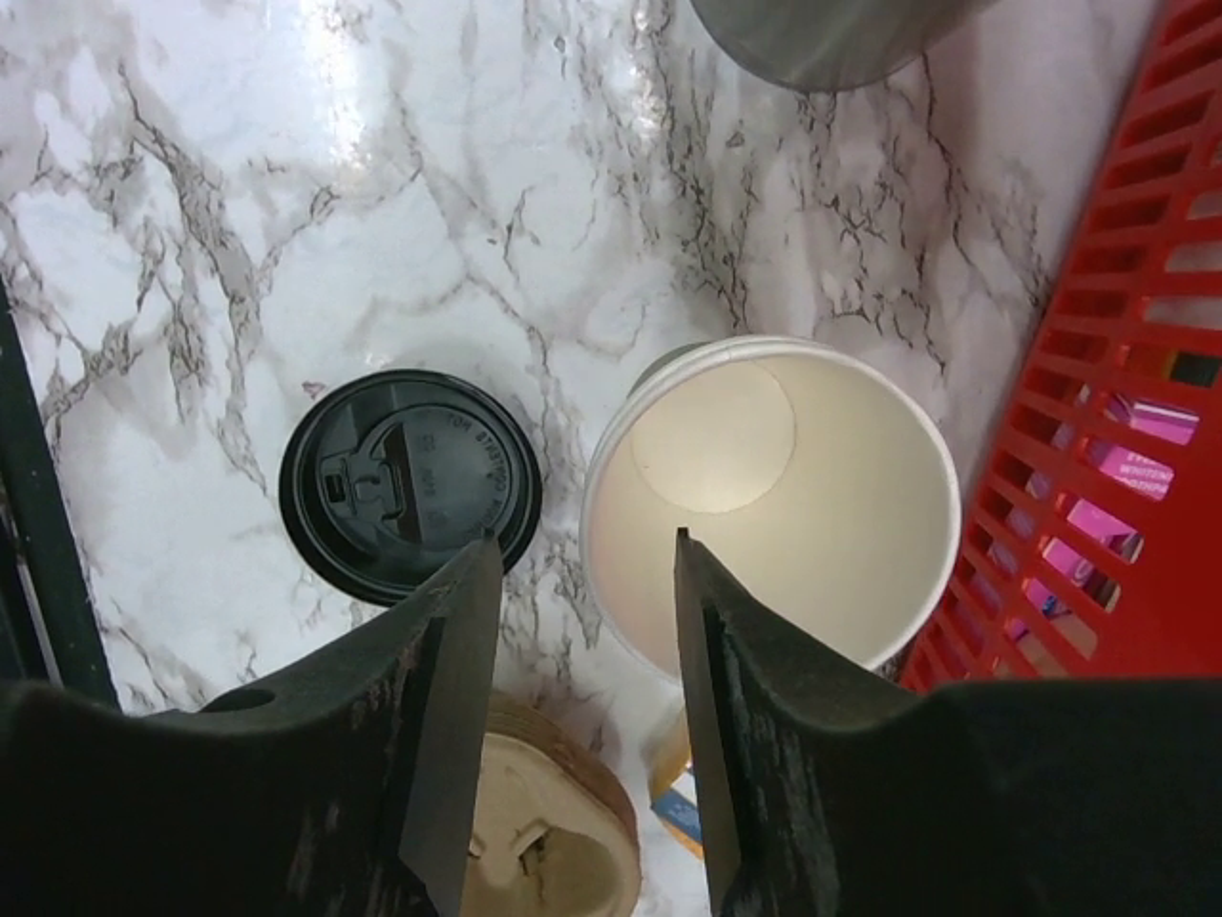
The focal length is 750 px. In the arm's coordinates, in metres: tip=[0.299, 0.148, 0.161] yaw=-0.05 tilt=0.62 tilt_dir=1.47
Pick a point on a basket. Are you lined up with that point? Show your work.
Basket: pixel (1089, 572)
Spot straight below the gripper: (585, 524)
Error right in the image ≈ 0.147 m
Error up in the image ≈ -0.032 m
Image right, in the arm's axes = (cos(yaw), sin(yaw)) = (cos(-0.05), sin(-0.05)) = (0.999, -0.050)
Image up, in the arm's axes = (-sin(yaw), cos(yaw)) = (0.050, 0.999)
Move = error right × image right + error up × image up = 0.147 × (0.999, -0.050) + (-0.032) × (0.050, 0.999) = (0.145, -0.039) m
New position = tip + move = (0.299, 0.148) + (0.145, -0.039) = (0.444, 0.109) m
Distance to move = √(0.145² + (-0.039)²) = 0.150 m
Lined up (within 0.02 m)? 0.150 ≥ 0.02, so no
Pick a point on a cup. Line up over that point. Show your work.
Cup: pixel (778, 447)
Spot straight below the gripper: (585, 524)
Error right in the image ≈ 0.071 m
Error up in the image ≈ -0.008 m (measured in the arm's xy plane; from this camera angle, the point appears above the landing spot)
Image right, in the arm's axes = (cos(yaw), sin(yaw)) = (cos(-0.05), sin(-0.05)) = (0.999, -0.050)
Image up, in the arm's axes = (-sin(yaw), cos(yaw)) = (0.050, 0.999)
Move = error right × image right + error up × image up = 0.071 × (0.999, -0.050) + (-0.008) × (0.050, 0.999) = (0.071, -0.012) m
New position = tip + move = (0.299, 0.148) + (0.071, -0.012) = (0.370, 0.136) m
Distance to move = √(0.071² + (-0.012)²) = 0.072 m
Already lined up (within 0.02 m)? 0.072 ≥ 0.02, so no
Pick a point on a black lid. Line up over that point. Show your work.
Black lid: pixel (405, 463)
Spot straight below the gripper: (585, 524)
Error right in the image ≈ -0.068 m
Error up in the image ≈ -0.012 m (measured in the arm's xy plane; from this camera angle, the point appears above the landing spot)
Image right, in the arm's axes = (cos(yaw), sin(yaw)) = (cos(-0.05), sin(-0.05)) = (0.999, -0.050)
Image up, in the arm's axes = (-sin(yaw), cos(yaw)) = (0.050, 0.999)
Move = error right × image right + error up × image up = -0.068 × (0.999, -0.050) + (-0.012) × (0.050, 0.999) = (-0.069, -0.009) m
New position = tip + move = (0.299, 0.148) + (-0.069, -0.009) = (0.230, 0.139) m
Distance to move = √((-0.069)² + (-0.009)²) = 0.070 m
Already lined up (within 0.02 m)? 0.070 ≥ 0.02, so no
